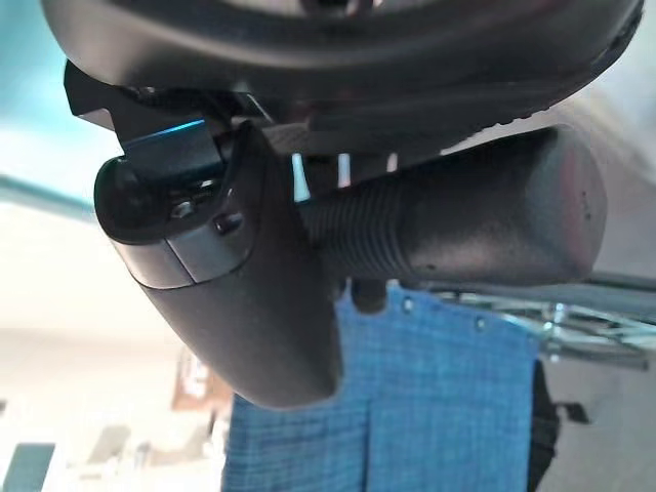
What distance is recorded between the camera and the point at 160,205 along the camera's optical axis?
2.21 inches

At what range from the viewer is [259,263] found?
0.197ft

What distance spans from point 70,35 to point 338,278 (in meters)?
0.068

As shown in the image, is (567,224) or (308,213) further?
(308,213)

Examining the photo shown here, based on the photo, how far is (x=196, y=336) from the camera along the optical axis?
0.067 m

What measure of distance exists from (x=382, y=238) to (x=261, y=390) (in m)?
0.049

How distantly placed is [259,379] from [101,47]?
0.070m

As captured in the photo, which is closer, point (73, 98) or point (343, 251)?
point (73, 98)

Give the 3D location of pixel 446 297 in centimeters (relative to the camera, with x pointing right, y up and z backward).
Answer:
(9.9, -3.5, -25.8)

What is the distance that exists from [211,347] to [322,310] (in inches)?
1.05

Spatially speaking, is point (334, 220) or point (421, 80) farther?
point (334, 220)

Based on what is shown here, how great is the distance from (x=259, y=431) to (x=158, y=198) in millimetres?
122

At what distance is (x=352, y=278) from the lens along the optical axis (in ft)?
0.290

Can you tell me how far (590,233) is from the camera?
6.2cm

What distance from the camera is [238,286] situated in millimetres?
59

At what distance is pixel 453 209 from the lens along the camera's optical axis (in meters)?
0.062

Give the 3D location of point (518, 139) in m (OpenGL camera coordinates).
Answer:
(0.037, 0.023, -0.061)

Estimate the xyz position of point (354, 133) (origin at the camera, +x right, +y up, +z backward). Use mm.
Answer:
(6, 26, -67)

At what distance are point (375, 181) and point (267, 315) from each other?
4.1 cm

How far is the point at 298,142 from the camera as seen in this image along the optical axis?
2.87 inches

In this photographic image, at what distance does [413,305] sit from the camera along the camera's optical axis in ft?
0.748
